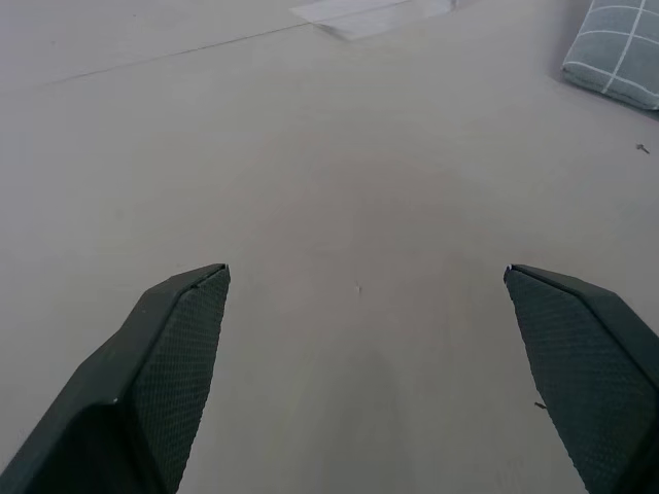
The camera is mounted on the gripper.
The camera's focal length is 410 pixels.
- Which lies at a shorter distance from the camera: the point at (401, 443) or the point at (631, 60)?
- The point at (401, 443)
- For this image, determine the depth of the point at (133, 60).
- 23.2 cm
- how far is it the point at (288, 334) to the point at (401, 443)
- 4.5 cm
- How far off is the point at (171, 351) from whoever took this picture?
- 6.7 cm
- From the camera, how far is the point at (288, 334)?
- 12.7 cm
- Please compute the straight-line distance between the point at (631, 60) and the point at (344, 307).
- 27.4 cm
- How far off is the point at (175, 459) from whoever took this picture?
- 6.7 cm
